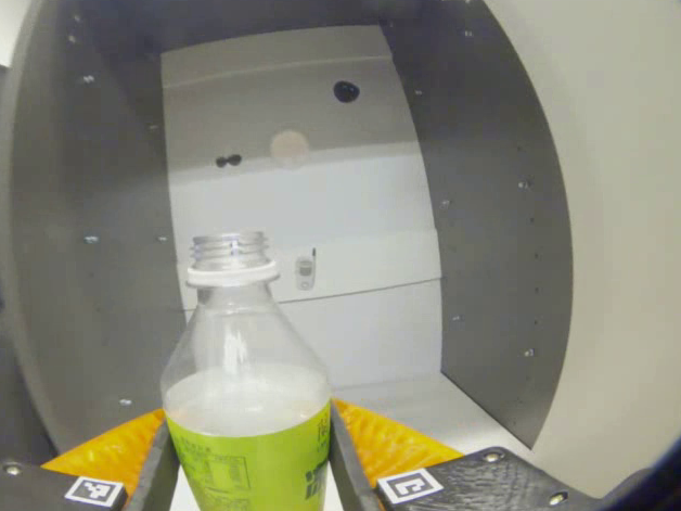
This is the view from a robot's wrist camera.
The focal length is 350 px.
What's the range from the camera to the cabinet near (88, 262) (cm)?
Around 22.9 centimetres
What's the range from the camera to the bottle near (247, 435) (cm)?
Around 9.1 centimetres
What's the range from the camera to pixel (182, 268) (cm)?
Around 45.8 centimetres
